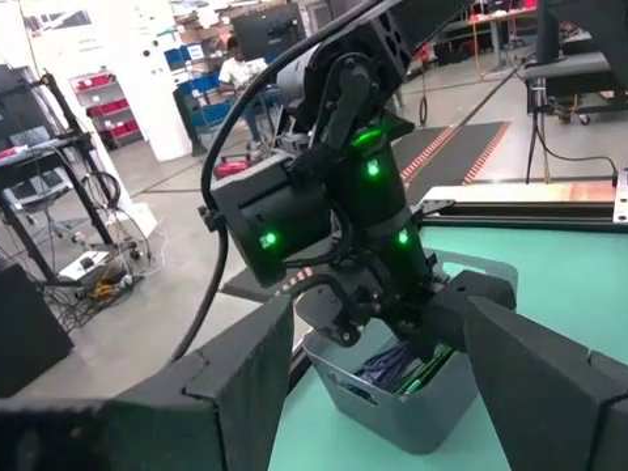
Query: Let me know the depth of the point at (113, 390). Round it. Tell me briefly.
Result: Maybe 76 in.
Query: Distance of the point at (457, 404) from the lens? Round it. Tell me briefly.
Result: Around 15 in.
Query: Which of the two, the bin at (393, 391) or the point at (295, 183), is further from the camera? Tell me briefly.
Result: The bin at (393, 391), I'd say.
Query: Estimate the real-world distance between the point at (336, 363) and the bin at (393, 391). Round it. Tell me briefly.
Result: Around 3 in, point to point.
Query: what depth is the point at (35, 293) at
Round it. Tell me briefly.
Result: Approximately 86 in.
